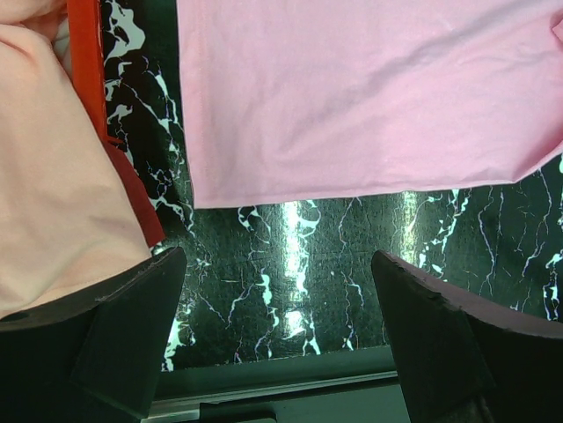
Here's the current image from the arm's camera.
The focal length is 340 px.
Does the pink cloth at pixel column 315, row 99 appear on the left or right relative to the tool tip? Right
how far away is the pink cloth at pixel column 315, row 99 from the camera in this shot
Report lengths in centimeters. ~29.7 cm
